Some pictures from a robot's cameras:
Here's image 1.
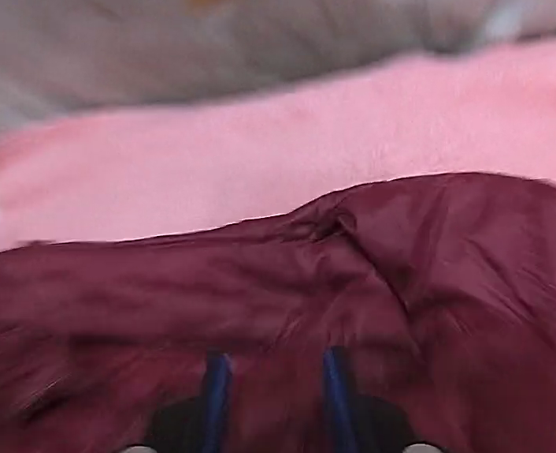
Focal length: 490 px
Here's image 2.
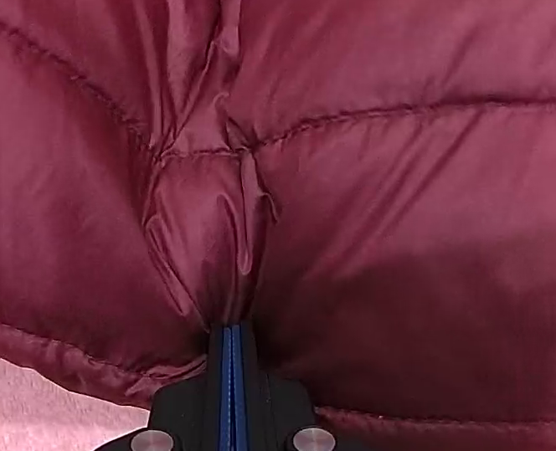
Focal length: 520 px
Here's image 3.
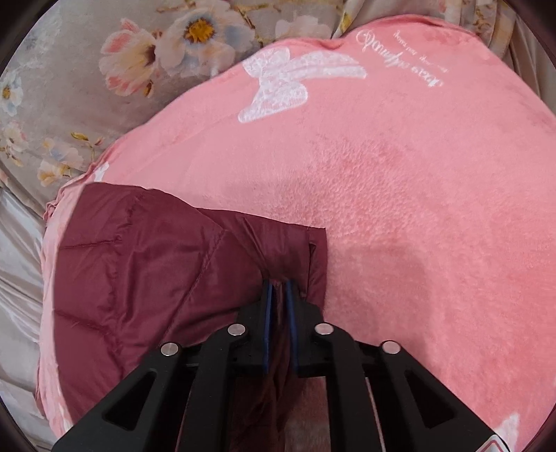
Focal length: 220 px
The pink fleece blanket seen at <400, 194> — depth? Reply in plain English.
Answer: 14.3 centimetres from the camera.
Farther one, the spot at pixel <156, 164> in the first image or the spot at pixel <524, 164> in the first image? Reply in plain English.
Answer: The spot at pixel <156, 164> in the first image is further away.
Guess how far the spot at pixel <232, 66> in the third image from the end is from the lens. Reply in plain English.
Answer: Close to 30.9 centimetres.
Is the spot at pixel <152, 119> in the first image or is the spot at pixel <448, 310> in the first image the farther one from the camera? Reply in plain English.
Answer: The farther one is the spot at pixel <152, 119> in the first image.
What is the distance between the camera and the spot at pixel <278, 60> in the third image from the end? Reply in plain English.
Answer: Somewhere near 30.3 centimetres.
